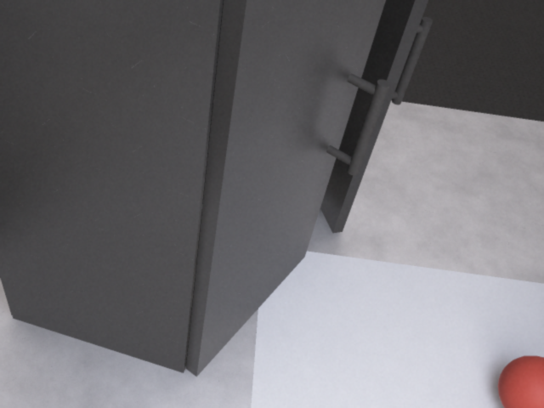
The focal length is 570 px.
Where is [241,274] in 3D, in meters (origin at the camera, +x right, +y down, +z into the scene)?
(-0.028, 0.065, 0.523)

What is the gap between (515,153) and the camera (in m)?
0.93

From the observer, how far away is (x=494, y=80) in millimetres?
2655

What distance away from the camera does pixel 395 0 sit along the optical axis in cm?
54.1

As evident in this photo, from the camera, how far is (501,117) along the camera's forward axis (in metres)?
1.00

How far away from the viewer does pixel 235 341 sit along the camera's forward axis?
610mm

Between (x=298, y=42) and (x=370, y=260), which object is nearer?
(x=298, y=42)

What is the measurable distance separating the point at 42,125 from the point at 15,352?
28.3 cm

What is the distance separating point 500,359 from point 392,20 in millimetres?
391

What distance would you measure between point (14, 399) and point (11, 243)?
153 mm

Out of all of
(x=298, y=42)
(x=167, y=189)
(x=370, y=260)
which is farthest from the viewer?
(x=370, y=260)

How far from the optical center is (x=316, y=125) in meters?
0.48

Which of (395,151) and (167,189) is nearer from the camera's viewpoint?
(167,189)

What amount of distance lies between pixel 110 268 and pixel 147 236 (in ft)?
0.21

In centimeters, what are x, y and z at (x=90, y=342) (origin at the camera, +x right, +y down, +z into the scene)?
(-18.4, 14.1, 58.2)

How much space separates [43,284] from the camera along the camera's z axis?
52.7 centimetres

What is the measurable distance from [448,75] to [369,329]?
221.8cm

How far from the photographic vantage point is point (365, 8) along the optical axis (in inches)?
17.21

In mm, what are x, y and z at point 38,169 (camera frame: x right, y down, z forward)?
(-171, -25, 420)

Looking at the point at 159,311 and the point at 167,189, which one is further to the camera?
the point at 159,311

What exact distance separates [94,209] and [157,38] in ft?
0.55

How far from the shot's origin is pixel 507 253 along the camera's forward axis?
2.514 feet

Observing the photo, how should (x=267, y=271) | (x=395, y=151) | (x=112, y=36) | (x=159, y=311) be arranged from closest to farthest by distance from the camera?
(x=112, y=36) < (x=159, y=311) < (x=267, y=271) < (x=395, y=151)
